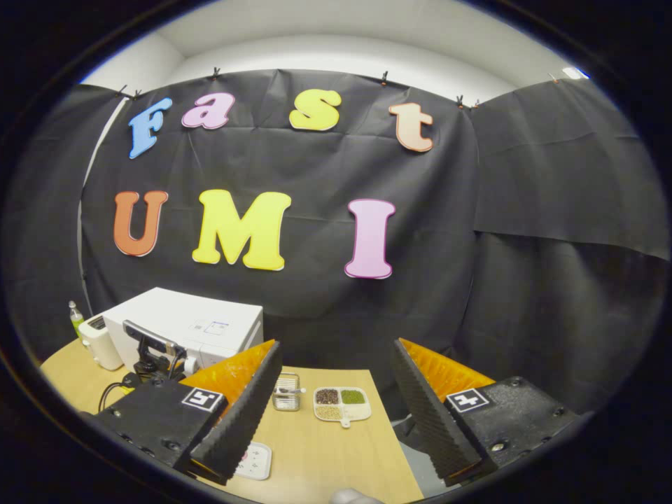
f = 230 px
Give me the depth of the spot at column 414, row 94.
~75.3 centimeters

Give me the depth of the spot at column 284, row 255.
~75.3 centimeters

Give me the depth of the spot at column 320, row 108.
~72.1 centimeters

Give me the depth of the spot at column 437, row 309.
~79.4 centimeters

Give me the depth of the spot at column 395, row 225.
~77.0 centimeters

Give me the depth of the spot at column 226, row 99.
~64.7 centimeters

